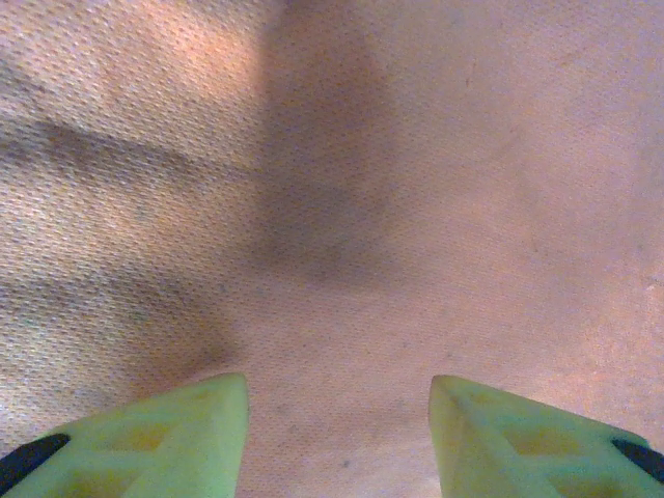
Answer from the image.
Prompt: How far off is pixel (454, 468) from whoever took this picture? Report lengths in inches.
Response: The camera is 2.9 inches from pixel (454, 468).

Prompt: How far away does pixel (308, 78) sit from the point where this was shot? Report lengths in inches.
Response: Close to 3.4 inches.

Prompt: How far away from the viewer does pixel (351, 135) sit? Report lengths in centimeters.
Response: It's 9.3 centimeters away.

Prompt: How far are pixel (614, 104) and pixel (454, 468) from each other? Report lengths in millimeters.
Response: roughly 112 millimeters

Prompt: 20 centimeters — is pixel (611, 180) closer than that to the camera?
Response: yes

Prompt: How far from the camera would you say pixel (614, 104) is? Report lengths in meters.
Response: Depth: 0.118 meters.

